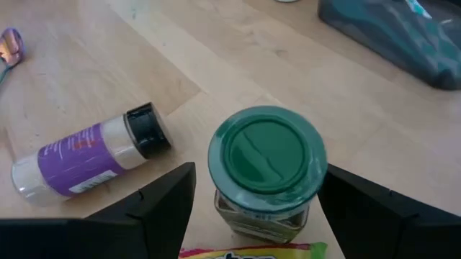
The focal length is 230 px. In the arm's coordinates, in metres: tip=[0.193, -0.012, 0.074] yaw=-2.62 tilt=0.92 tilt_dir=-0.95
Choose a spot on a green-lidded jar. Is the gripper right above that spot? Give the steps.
Green-lidded jar: pixel (268, 169)
Going straight down, the gripper lands at: (254, 170)
Error right in the picture ≈ 0.006 m
Error up in the picture ≈ -0.012 m
Picture right, in the arm's axes = (cos(yaw), sin(yaw)) = (cos(-2.62), sin(-2.62)) = (-0.867, -0.498)
Picture up, in the arm's axes = (-sin(yaw), cos(yaw)) = (0.498, -0.867)
Move = error right × picture right + error up × picture up = 0.006 × (-0.867, -0.498) + (-0.012) × (0.498, -0.867) = (-0.011, 0.007) m
Target = tip + move = (0.193, -0.012) + (-0.011, 0.007) = (0.182, -0.005) m
Distance to move = √((-0.011)² + 0.007²) = 0.013 m
Lined up (within 0.02 m)? 0.013 < 0.02, so yes
